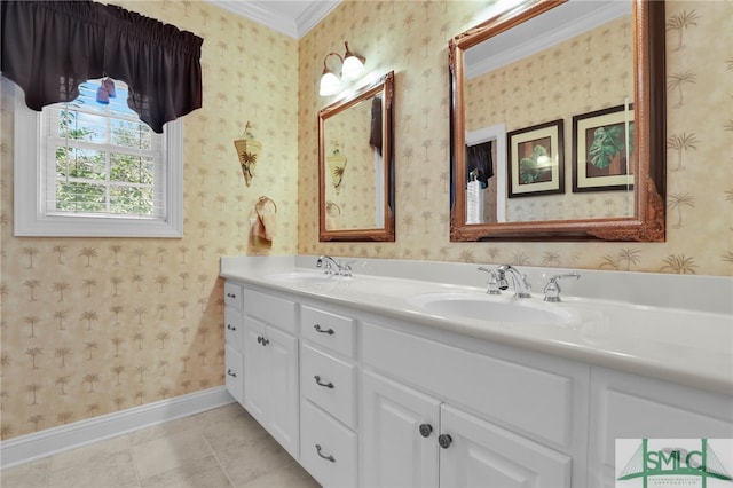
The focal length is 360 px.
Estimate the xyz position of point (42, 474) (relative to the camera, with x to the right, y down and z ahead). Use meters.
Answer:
(-1.51, 1.08, 1.66)

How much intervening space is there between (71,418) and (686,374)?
2.55m

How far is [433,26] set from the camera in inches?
66.4

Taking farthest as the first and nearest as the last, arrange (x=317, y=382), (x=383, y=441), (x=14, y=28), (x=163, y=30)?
(x=163, y=30)
(x=14, y=28)
(x=317, y=382)
(x=383, y=441)

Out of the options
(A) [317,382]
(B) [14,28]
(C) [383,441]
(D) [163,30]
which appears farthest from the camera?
(D) [163,30]

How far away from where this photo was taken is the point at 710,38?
3.18 ft

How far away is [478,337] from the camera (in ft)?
2.70

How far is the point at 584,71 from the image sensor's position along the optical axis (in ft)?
3.96

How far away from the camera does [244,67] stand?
241 cm

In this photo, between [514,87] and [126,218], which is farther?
[126,218]

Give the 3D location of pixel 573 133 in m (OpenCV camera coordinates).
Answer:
(0.71, -0.38, 1.23)

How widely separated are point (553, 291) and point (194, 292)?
2.00 metres

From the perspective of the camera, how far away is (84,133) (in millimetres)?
1932

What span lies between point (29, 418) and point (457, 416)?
7.06 ft

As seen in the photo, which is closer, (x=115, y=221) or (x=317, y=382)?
(x=317, y=382)

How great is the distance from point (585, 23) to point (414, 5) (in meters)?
0.88

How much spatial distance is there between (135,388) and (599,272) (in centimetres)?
239

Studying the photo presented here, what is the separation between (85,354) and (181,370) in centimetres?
50

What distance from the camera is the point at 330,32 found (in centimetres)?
235

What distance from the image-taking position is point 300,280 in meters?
1.99

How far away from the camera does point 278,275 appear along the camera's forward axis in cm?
208

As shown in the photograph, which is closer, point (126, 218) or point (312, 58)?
point (126, 218)

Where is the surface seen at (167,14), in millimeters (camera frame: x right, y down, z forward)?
(-1184, -1368, 2119)
